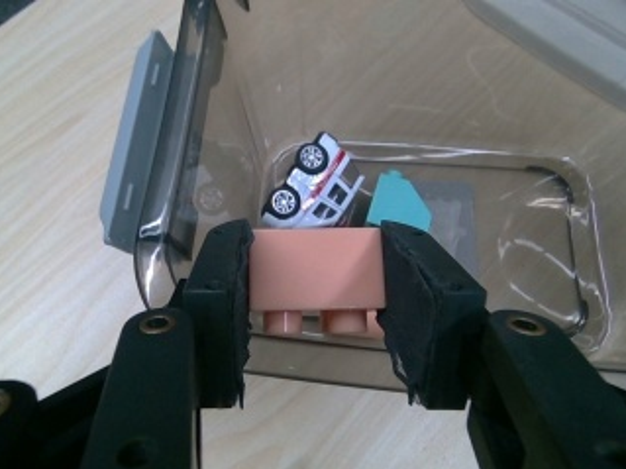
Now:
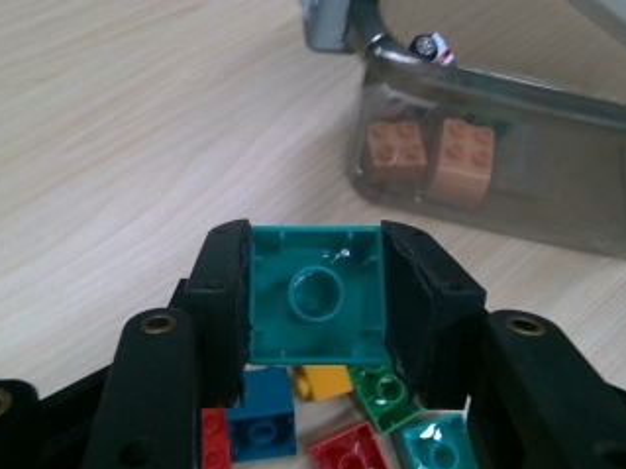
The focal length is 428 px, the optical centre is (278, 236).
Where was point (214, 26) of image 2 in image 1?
[99, 139]
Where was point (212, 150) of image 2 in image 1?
[107, 296]
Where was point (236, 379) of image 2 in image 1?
on the gripper
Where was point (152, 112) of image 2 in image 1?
[40, 260]
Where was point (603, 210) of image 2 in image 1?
hidden
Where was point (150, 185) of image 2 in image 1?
[44, 350]
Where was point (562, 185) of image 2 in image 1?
hidden
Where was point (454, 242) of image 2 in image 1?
[380, 369]
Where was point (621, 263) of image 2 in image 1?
hidden
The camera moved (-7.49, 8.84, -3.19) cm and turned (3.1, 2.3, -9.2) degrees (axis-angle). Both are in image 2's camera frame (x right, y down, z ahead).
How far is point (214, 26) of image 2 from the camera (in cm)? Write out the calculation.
Match in image 1: (99, 139)
Lens distortion: small
Corrected for the turn = (99, 139) rotated by (-3.1, -2.3, 9.2) degrees = (97, 133)
Parallax in x = 97 - 214 = -117 px
Pixels from centre = 97 - 278 = -181 px
Depth = (focal length · move right - pixels from centre · move ahead) / parallax = (428 · (-7.49) - (-181) · (-3.19)) / (-117) = (-3205.72 - 577.39) / (-117) = -3783.11 / (-117) = 32.3 cm
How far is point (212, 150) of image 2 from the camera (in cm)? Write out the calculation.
Match in image 1: (107, 296)
Lens distortion: small
Corrected for the turn = (107, 296) rotated by (-3.1, -2.3, 9.2) degrees = (76, 291)
Parallax in y = 291 - 150 = 141 px
Pixels from centre = 291 - 236 = 55 px
Depth = (focal length · move down - pixels from centre · move ahead) / parallax = (428 · 8.84 - 55 · (-3.19)) / 141 = (3783.52 - (-175.45)) / 141 = 3958.97 / 141 = 28.1 cm
